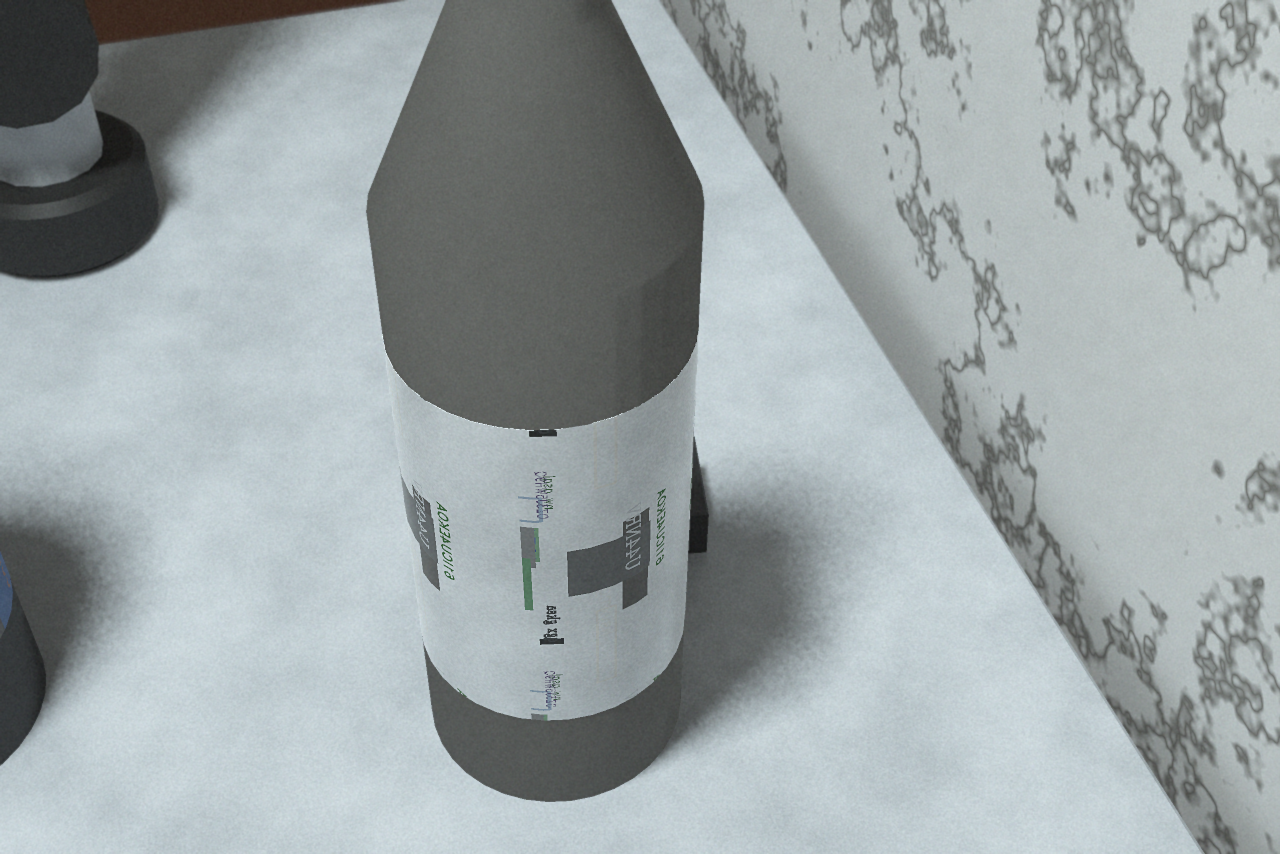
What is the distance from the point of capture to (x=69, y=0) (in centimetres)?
56.9

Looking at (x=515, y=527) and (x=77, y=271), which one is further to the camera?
(x=77, y=271)

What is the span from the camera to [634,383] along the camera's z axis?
36.2 cm

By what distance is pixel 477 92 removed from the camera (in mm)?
323

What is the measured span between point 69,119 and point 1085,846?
1.450 feet

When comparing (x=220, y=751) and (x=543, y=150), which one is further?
(x=220, y=751)

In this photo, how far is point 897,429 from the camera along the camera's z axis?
1.898ft

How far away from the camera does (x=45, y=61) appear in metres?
0.58

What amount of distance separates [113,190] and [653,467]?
33.0cm

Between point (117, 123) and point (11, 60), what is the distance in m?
0.08

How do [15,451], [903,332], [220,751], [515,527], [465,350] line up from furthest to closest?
[903,332], [15,451], [220,751], [515,527], [465,350]

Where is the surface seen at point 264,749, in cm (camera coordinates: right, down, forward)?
(-11.1, 9.6, 47.8)

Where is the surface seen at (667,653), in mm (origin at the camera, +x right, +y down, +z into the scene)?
(8, 63, 447)

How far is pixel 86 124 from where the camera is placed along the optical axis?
620mm

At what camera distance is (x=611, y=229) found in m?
0.34

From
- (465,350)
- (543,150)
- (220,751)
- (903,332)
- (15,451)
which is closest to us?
(543,150)

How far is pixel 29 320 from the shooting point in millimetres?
616

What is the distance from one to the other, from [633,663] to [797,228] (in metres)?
0.28

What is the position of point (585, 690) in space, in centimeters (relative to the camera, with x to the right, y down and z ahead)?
(-1.5, 7.0, 43.1)

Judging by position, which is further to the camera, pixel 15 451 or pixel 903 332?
pixel 903 332

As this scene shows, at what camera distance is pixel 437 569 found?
0.41m

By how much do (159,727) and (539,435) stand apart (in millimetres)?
192
